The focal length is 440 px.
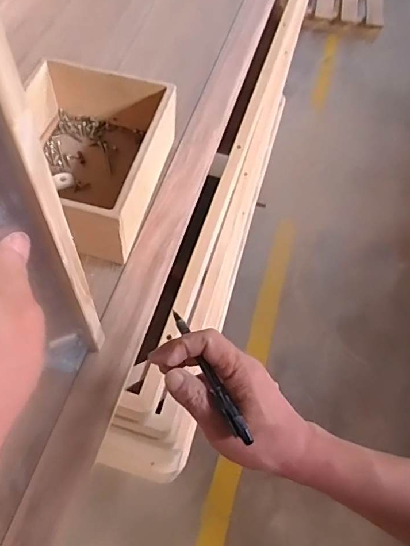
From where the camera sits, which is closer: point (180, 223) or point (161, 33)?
point (180, 223)

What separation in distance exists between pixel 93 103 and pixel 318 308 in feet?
4.138

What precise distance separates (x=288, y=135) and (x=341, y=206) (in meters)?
0.414

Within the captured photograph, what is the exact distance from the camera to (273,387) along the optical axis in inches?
14.52

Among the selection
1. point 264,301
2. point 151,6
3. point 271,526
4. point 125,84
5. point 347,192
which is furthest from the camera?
point 347,192

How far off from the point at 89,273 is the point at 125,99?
0.744 feet

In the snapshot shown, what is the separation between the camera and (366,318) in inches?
66.15

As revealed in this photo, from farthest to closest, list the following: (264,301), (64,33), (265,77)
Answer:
(264,301) > (265,77) > (64,33)

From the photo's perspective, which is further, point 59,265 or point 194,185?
point 194,185

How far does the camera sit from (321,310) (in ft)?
5.405

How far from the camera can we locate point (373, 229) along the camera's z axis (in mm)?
1967

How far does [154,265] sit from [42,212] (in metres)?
0.263

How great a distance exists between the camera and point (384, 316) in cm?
169.0

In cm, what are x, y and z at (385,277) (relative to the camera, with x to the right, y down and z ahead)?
(70.1, 2.1, 174.8)

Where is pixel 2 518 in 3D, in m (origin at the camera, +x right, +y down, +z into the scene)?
(-0.177, 0.214, 0.367)

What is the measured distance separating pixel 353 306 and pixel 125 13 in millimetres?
1291

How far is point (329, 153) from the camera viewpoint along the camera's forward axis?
213.7 centimetres

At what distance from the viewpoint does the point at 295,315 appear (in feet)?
5.399

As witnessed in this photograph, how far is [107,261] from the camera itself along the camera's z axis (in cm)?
50.0

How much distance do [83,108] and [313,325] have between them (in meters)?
1.256

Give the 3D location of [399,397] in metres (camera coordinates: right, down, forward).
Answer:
(0.722, 0.463, 1.644)

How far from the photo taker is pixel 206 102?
0.655 meters

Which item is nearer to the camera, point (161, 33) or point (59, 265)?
point (59, 265)
